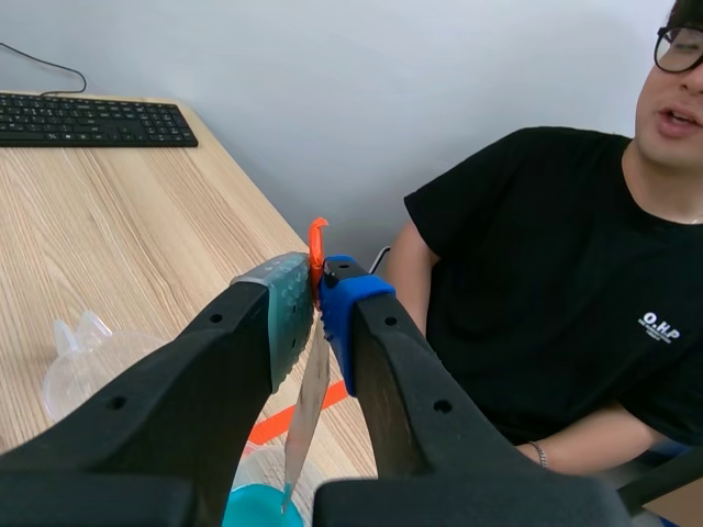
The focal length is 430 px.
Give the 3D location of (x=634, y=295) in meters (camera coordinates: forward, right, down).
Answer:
(0.575, 0.373, 0.047)

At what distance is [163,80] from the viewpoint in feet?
2.603

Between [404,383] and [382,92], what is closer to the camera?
[404,383]

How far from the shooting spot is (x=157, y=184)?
62.4cm

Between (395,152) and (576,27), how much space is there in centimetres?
37.8

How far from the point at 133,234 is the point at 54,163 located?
0.166 meters

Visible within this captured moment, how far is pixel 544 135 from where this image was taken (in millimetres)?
639

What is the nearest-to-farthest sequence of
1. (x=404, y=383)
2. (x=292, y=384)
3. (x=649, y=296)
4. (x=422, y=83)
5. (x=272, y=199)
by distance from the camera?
(x=404, y=383), (x=292, y=384), (x=649, y=296), (x=422, y=83), (x=272, y=199)

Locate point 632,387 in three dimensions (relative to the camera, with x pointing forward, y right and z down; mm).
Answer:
(639, 412, 189)

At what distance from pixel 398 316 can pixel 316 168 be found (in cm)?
84.0

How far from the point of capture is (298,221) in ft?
3.229

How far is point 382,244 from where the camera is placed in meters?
1.021

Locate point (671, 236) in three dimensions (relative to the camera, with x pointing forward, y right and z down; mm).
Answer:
(553, 409, -32)

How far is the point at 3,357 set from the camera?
0.378 meters

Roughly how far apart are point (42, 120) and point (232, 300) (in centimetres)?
69.7

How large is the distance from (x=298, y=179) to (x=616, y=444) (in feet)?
2.449

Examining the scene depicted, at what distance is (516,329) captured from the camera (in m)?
0.648

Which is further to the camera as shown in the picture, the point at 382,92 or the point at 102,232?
the point at 382,92

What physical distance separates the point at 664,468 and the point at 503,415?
0.771 metres

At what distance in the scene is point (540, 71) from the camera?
0.776m

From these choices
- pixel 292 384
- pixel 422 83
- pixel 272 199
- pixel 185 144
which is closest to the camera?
pixel 292 384

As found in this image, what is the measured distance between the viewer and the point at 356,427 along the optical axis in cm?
46.3

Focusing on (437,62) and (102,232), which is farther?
(437,62)
